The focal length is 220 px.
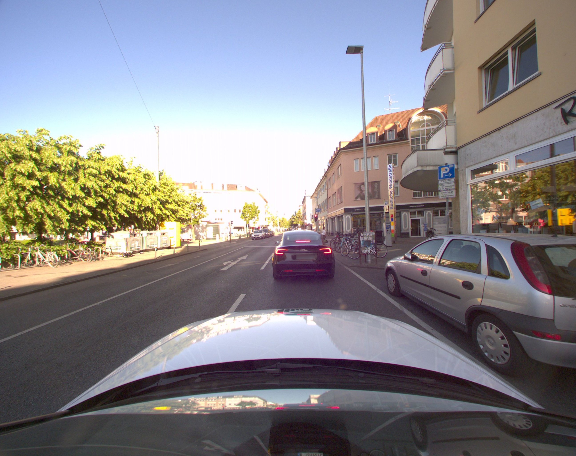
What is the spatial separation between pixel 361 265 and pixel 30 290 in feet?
34.8

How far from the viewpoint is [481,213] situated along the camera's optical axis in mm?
7700

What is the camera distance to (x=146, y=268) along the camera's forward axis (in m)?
10.1

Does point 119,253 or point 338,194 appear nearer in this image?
point 119,253

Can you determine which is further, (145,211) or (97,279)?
(145,211)

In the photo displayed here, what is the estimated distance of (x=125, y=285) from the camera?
21.5 ft

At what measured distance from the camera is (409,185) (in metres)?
12.3

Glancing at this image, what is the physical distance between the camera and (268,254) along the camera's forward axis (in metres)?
12.7

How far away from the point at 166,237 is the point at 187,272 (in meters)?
12.3

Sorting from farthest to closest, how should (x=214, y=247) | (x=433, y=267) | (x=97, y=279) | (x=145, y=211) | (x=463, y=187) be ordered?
1. (x=214, y=247)
2. (x=145, y=211)
3. (x=463, y=187)
4. (x=97, y=279)
5. (x=433, y=267)

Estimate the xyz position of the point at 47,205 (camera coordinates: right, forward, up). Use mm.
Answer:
(-12213, 10748, 1051)

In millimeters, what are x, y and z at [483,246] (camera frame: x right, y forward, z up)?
(2328, 2622, -232)

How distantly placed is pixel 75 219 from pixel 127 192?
3809mm

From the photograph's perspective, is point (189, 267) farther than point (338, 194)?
No

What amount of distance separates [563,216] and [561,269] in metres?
5.27

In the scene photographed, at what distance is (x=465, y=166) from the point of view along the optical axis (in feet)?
27.0

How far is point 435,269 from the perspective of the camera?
10.7 feet

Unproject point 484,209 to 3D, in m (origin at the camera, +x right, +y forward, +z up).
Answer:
(6.82, 7.64, 0.59)

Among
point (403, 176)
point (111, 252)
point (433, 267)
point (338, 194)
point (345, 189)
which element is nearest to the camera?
point (433, 267)

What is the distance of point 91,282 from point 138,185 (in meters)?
11.1

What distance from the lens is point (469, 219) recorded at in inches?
321

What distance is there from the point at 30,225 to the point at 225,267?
32.6 feet

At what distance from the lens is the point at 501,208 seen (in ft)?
26.8
